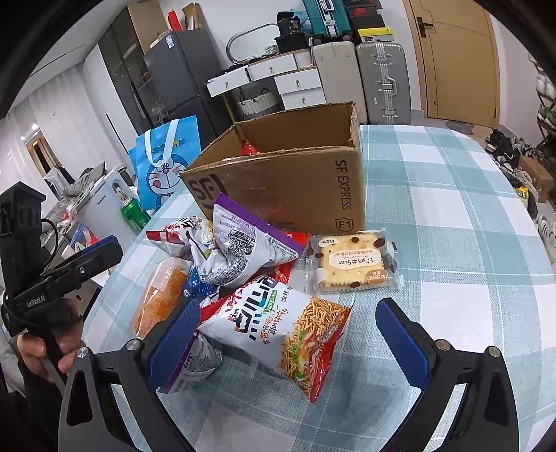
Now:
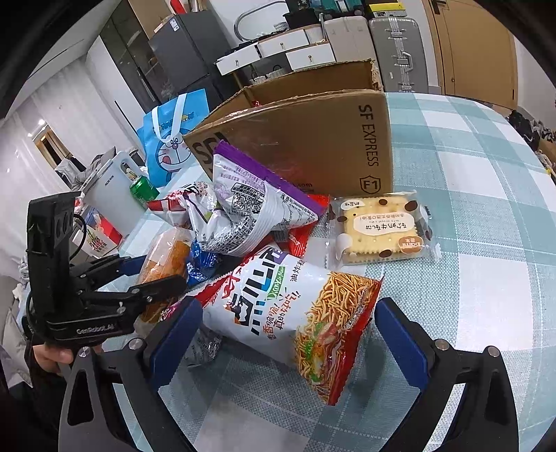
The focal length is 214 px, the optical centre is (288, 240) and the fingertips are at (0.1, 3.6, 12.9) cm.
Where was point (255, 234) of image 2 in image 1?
[247, 271]
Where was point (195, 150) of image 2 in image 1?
[190, 186]
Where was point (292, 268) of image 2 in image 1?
[282, 292]
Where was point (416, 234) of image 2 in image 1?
[382, 267]
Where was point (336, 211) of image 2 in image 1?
[314, 247]
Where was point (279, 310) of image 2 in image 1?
[273, 321]
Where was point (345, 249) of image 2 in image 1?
[321, 281]
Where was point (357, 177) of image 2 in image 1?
[333, 218]
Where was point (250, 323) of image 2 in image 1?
[249, 330]
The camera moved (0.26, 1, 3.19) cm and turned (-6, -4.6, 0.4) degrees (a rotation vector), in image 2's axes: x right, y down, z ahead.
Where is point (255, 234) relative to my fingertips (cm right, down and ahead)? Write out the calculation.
Match in image 1: (247, 271)
Lens distortion: small
Without the rotation = (247, 271) rotated by (6, 4.6, -0.4) degrees = (265, 248)
Shift in y = 248 - 234 = 14 px
Pixels from centre = 248 - 240 = 8 px
Depth = (focal length × move down - pixels from centre × move ahead) / shift = (214 × 1 - 8 × 3.19) / 14 = (214 - 25.52) / 14 = 188.48 / 14 = 13.5 cm
Right of the camera = (x - centre x) × depth / focal length = (255 - 288) × 13.5 / 214 = -2.1 cm
Down from the camera = (y - centre y) × depth / focal length = (234 - 240) × 13.5 / 214 = -0.4 cm
From the fingertips = (right, down, depth) - fingertips = (-2.1, -0.4, 13.5) - (0.1, 3.6, 12.9) = (-2.2, -4.0, 0.6) cm
Would the fingertips close on that exact spot? no
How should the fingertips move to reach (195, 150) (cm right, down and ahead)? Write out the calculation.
Match in image 1: (190, 186)
Lens distortion: too large to triangulate
Depth by eye ≈ 20.5 cm
Right of the camera ≈ -10.3 cm
Down from the camera ≈ -10.0 cm
From the fingertips = (right, down, depth) - fingertips = (-10.3, -10.0, 20.5) - (0.1, 3.6, 12.9) = (-10.4, -13.6, 7.6) cm
Would the fingertips close on that exact spot? no
